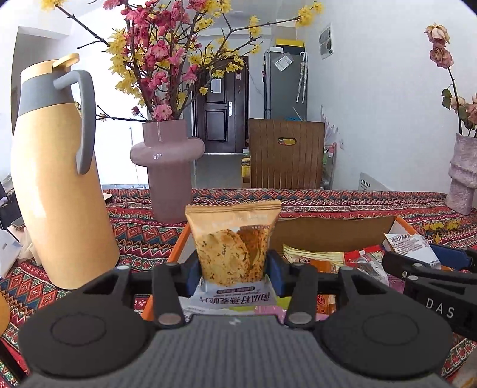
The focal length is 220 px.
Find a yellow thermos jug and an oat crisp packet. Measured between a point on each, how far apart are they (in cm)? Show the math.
Yellow thermos jug: pixel (55, 178), depth ≈ 19.7 cm
Oat crisp packet: pixel (231, 235), depth ≈ 12.4 cm
Gap in the image plane ≈ 21.2 cm
Depth gap = 19.7 - 12.4 = 7.3 cm
Distance = sqrt(gap in the image plane^2 + depth gap^2) = sqrt(21.2^2 + 7.3^2) = 22.4 cm
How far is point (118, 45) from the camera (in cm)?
20.9
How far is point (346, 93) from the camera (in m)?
1.536
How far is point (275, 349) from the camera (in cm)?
4.6
